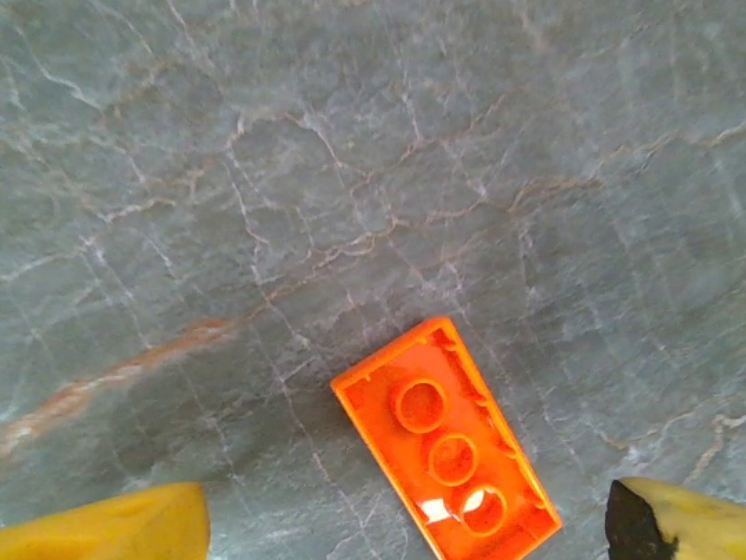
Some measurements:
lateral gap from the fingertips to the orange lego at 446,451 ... Right by 1.1cm
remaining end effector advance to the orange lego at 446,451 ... 3.6cm
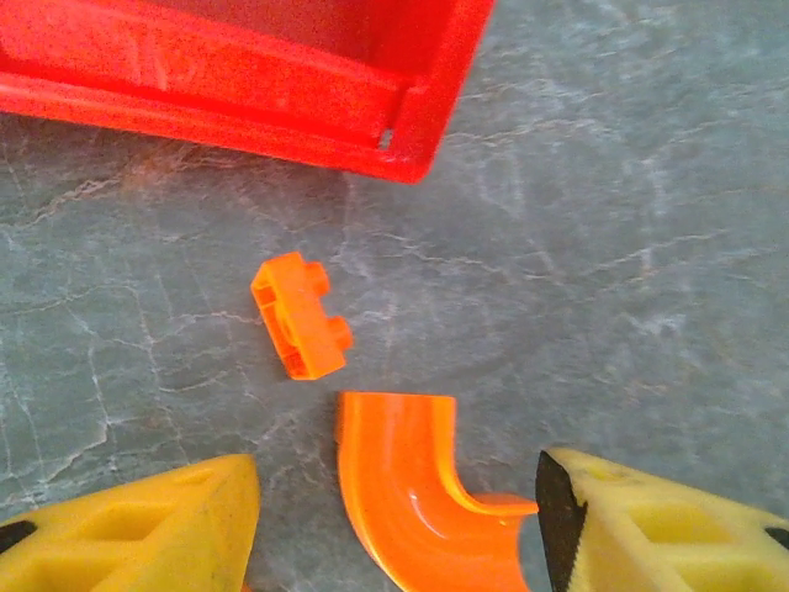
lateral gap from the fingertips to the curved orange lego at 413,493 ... Right by 0.6cm
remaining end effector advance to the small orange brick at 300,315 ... 3.7cm
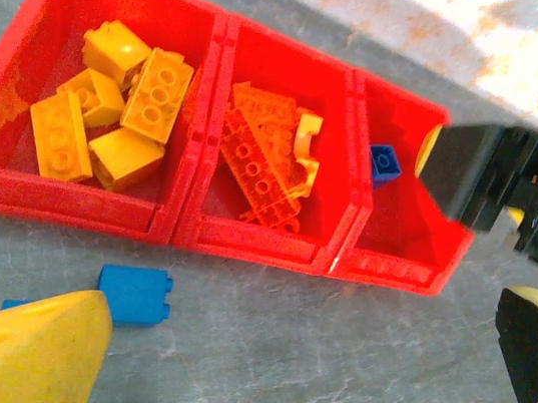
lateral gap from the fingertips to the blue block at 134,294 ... Left by 9.9cm
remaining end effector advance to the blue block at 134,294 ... 10.7cm
